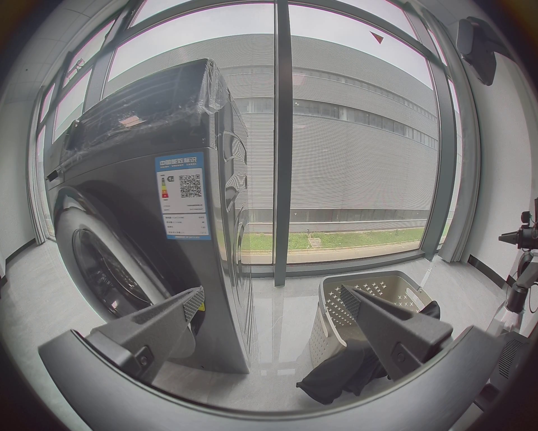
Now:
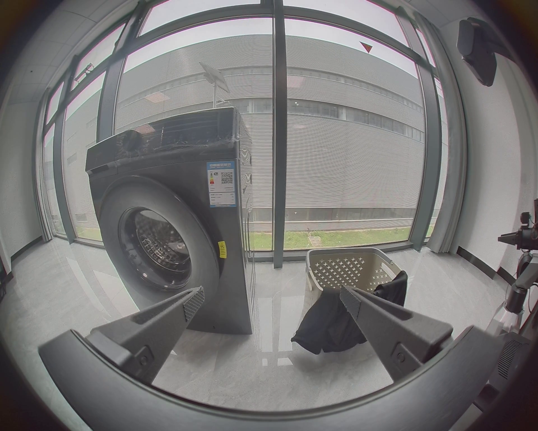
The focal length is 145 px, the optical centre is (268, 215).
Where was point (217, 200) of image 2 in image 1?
[177, 228]
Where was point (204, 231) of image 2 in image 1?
[158, 282]
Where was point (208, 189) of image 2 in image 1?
[161, 208]
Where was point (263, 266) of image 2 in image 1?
[262, 283]
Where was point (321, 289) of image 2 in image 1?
[342, 343]
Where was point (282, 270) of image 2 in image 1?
[284, 288]
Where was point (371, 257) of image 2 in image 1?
[395, 281]
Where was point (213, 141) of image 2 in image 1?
[165, 115]
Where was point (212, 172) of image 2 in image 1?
[165, 176]
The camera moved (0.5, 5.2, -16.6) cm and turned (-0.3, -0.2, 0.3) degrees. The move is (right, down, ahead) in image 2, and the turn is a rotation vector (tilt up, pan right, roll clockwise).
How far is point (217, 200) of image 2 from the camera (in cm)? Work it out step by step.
Same point in image 1: (177, 228)
Lens distortion: too large to triangulate
Estimated depth ≈ 33.9 cm
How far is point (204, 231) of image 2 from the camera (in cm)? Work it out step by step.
Same point in image 1: (158, 282)
Lens distortion: too large to triangulate
Estimated depth ≈ 32.0 cm
